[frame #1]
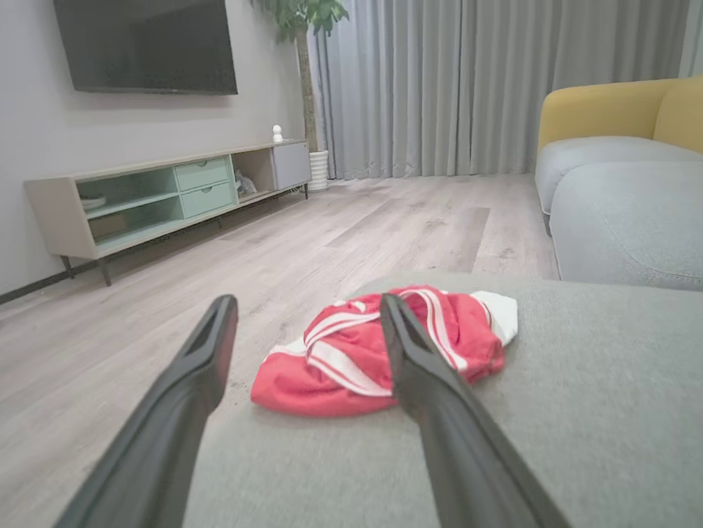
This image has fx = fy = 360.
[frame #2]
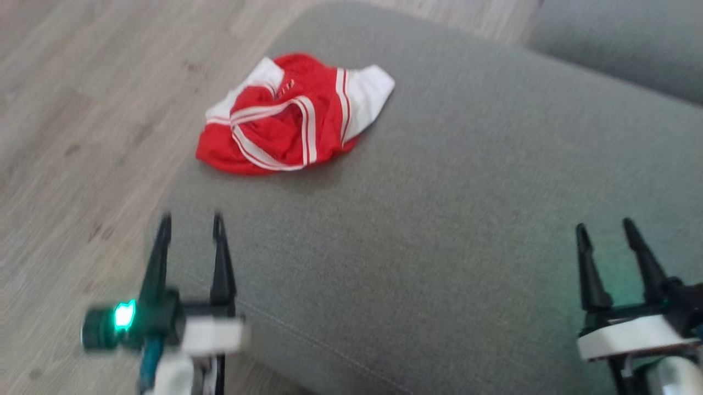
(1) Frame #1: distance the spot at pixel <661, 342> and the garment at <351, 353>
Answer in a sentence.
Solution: Measured point to point, the spot at pixel <661, 342> and the garment at <351, 353> are 0.27 meters apart.
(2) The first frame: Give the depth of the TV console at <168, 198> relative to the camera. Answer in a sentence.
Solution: In camera coordinates, the TV console at <168, 198> has a depth of 1.93 meters.
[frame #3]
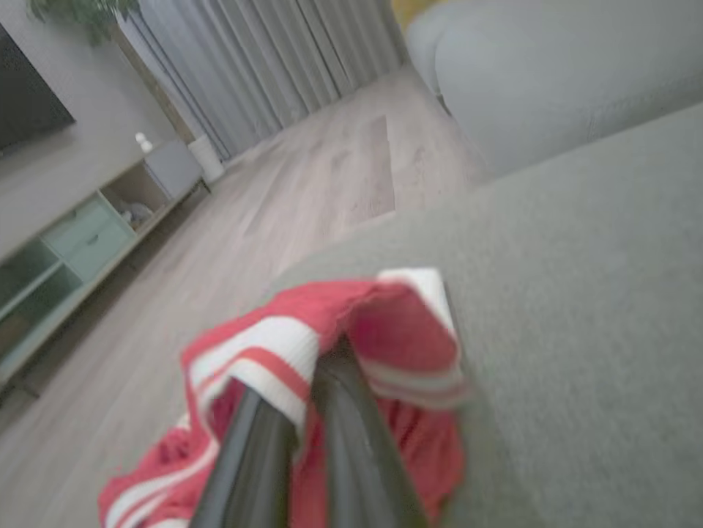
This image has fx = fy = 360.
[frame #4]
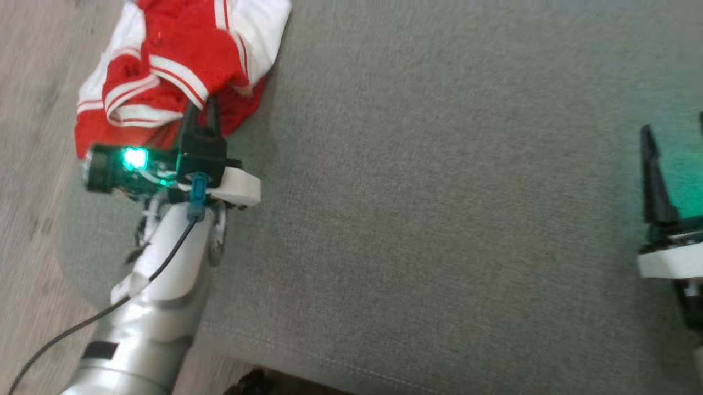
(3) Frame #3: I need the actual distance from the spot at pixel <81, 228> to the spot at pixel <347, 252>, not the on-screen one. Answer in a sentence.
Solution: The distance of the spot at pixel <81, 228> from the spot at pixel <347, 252> is about 1.90 meters.
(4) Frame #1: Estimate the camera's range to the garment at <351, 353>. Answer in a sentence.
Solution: The camera depth at the garment at <351, 353> is 0.29 meters.
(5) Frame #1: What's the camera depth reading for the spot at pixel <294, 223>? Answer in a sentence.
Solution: The camera depth at the spot at pixel <294, 223> is 2.42 meters.
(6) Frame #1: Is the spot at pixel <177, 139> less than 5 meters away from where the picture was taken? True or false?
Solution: True
